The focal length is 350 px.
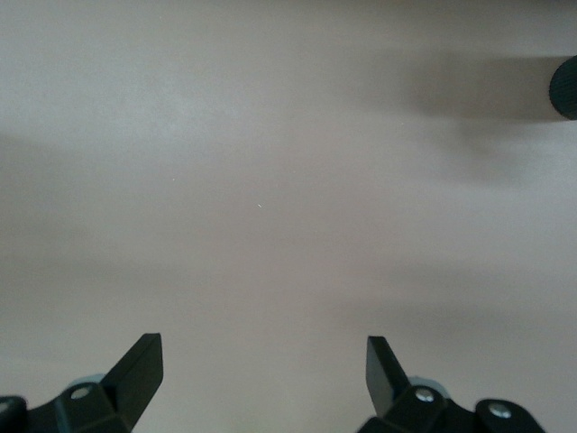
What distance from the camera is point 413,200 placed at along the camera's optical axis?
0.57 m

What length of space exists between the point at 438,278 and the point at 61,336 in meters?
0.68

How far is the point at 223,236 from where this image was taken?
588mm

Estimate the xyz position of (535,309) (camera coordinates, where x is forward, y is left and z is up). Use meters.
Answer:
(0.584, -0.414, -0.155)

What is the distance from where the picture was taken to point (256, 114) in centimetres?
55.7

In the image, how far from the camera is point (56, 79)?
0.56 m

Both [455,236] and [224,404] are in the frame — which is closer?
[455,236]

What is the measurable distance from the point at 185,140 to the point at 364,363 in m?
0.49

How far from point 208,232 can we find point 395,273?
0.32 m

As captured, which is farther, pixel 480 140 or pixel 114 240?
pixel 114 240

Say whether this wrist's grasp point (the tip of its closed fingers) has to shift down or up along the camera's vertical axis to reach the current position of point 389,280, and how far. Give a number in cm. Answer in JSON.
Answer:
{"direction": "down", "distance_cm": 4.5}

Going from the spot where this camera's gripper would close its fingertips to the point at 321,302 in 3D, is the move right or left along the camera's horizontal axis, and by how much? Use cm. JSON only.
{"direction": "right", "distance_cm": 6.3}

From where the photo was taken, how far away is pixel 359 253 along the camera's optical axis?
0.58 meters

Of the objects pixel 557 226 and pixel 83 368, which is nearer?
pixel 557 226

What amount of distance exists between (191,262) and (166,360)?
0.622ft

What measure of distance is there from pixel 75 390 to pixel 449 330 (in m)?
0.61

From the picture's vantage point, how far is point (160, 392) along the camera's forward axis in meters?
0.64

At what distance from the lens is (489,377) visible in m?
0.60

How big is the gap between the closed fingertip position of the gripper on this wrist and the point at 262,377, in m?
0.51

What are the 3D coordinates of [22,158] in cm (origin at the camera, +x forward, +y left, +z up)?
(58.3, 45.3, 10.1)

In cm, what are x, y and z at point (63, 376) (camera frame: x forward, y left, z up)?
(63.8, 42.0, -29.3)

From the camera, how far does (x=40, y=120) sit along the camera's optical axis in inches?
22.53

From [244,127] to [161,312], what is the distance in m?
0.35

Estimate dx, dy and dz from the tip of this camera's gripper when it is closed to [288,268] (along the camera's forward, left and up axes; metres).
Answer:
(0.427, -0.008, -0.025)

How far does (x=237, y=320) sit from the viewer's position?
608mm
